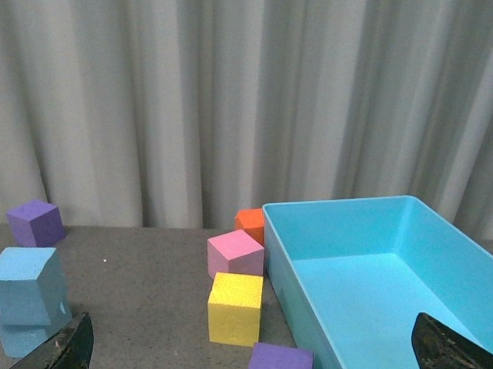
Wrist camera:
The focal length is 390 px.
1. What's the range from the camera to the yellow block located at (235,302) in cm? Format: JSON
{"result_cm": 42.9}
